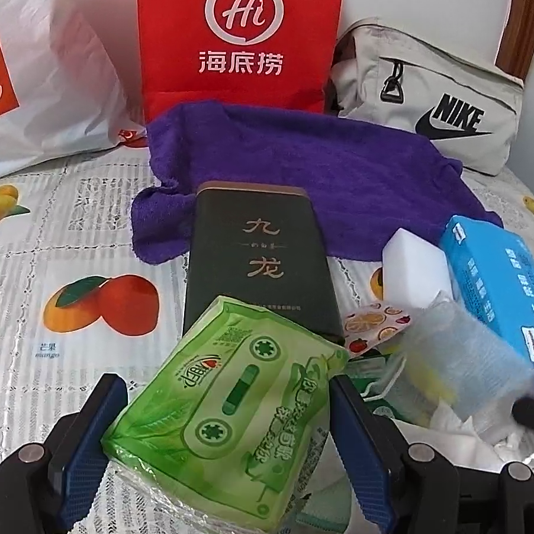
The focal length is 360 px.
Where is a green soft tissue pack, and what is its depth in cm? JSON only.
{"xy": [231, 433], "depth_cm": 9.4}
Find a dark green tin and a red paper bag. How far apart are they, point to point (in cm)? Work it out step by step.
Dark green tin: pixel (261, 254), depth ≈ 19.5 cm
Red paper bag: pixel (237, 12), depth ≈ 30.8 cm
Difference in the image plane ≈ 27.6 cm
Depth difference = 30.8 − 19.5 = 11.3 cm
Total distance = √(difference in the image plane² + depth difference²) = √(27.6² + 11.3²) = 29.8 cm
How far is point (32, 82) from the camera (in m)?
0.252
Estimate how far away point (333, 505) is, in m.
0.134
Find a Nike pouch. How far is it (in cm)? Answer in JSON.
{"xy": [438, 107], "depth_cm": 39.0}
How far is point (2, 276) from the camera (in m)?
0.252
